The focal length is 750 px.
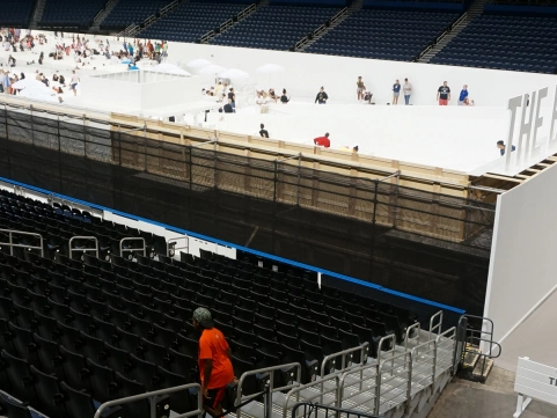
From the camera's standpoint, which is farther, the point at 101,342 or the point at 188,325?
the point at 188,325

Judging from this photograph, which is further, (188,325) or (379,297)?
(379,297)

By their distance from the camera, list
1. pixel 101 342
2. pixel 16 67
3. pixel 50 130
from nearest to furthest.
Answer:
pixel 101 342
pixel 50 130
pixel 16 67

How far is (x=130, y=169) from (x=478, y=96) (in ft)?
56.4

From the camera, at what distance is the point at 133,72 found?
2981 cm

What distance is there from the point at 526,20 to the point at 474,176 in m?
27.2

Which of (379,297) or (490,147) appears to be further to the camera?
(490,147)

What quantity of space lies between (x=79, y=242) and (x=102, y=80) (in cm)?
1449

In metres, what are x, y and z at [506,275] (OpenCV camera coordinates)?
(4.00, 1.16, 13.61)

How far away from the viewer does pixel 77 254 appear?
47.9 feet

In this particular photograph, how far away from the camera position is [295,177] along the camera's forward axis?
1504cm

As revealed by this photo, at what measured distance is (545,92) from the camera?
14.7 m

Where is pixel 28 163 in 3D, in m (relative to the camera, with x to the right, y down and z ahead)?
(-6.71, -1.21, 19.72)

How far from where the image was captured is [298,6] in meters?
45.5

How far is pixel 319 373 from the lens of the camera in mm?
10226

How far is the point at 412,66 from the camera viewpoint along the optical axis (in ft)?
104

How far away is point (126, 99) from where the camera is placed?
27360mm

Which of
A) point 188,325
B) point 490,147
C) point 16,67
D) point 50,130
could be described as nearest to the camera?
point 188,325

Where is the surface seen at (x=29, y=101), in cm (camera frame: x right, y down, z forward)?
(-704, -304, 2077)

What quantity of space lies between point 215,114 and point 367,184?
13.9 m

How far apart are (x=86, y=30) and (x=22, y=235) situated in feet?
131

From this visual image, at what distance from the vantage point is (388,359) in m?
10.9

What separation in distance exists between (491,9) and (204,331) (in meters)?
36.1
